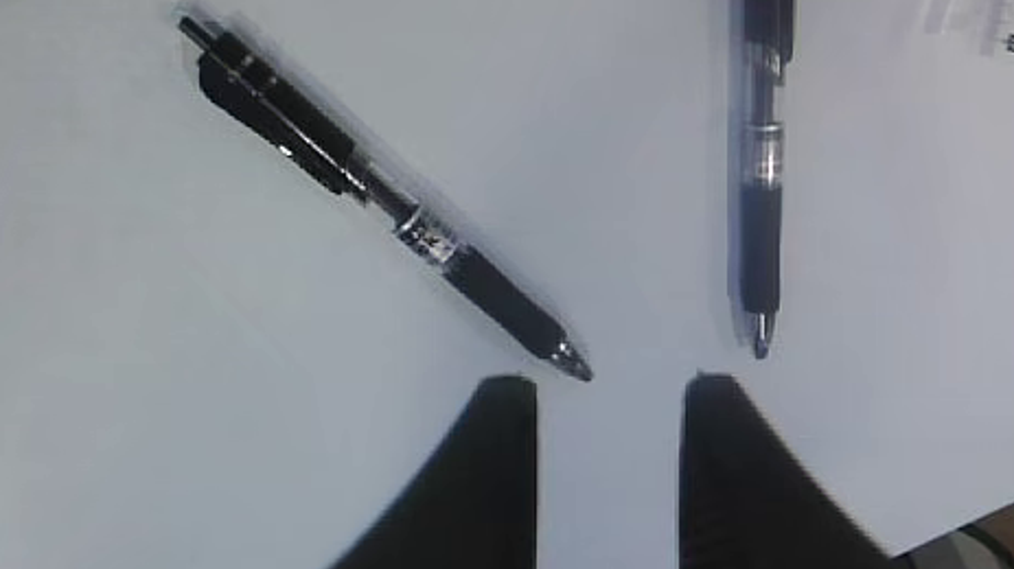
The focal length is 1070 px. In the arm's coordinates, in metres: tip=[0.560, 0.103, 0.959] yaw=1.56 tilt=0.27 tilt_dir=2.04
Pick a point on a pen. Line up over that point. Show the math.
Pen: pixel (244, 86)
Going straight down, the gripper lands at: (443, 133)
Offset right in the picture: about -0.050 m
Offset up in the picture: about 0.015 m
Picture right, in the arm's axes = (cos(yaw), sin(yaw)) = (cos(1.56), sin(1.56)) = (0.011, 1.000)
Picture up, in the arm's axes = (-sin(yaw), cos(yaw)) = (-1.000, 0.011)
Move = offset right * picture right + offset up * picture up = -0.050 * (0.011, 1.000) + 0.015 * (-1.000, 0.011) = (-0.016, -0.050) m
Goal = tip + move = (0.560, 0.103) + (-0.016, -0.050) = (0.544, 0.053) m
Distance to move = sqrt((-0.016)^2 + (-0.050)^2) = 0.052 m
Lined up already (within 0.02 m)? 0.052 >= 0.02, so no
